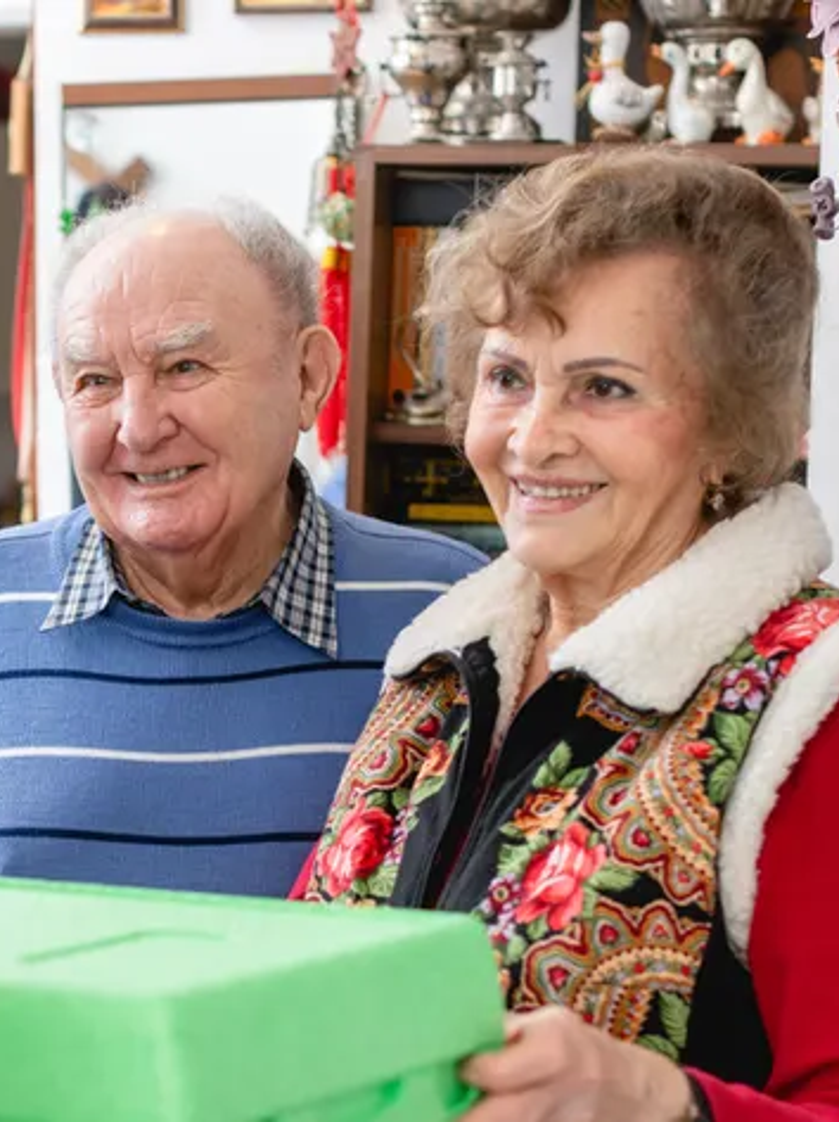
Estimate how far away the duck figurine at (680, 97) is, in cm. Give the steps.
Edges: (673, 41), (680, 145)
Real span ~ 16.3 cm
Apparent span = sqrt((680 - 673)**2 + (145 - 41)**2) = 104 px
Focal length ~ 2280 px
Distance from the camera = focal length * real span / apparent span = 2280 * 16.3 / 104 = 357.3 cm
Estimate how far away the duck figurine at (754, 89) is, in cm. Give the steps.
Edges: (740, 37), (772, 145)
Real span ~ 17.5 cm
Apparent span = sqrt((772 - 740)**2 + (145 - 37)**2) = 113 px
Distance from the camera = focal length * real span / apparent span = 2280 * 17.5 / 113 = 353.1 cm
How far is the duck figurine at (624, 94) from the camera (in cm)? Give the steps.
Edges: (624, 21), (600, 137)
Real span ~ 18.9 cm
Apparent span = sqrt((624 - 600)**2 + (137 - 21)**2) = 118 px
Distance from the camera = focal length * real span / apparent span = 2280 * 18.9 / 118 = 365.2 cm
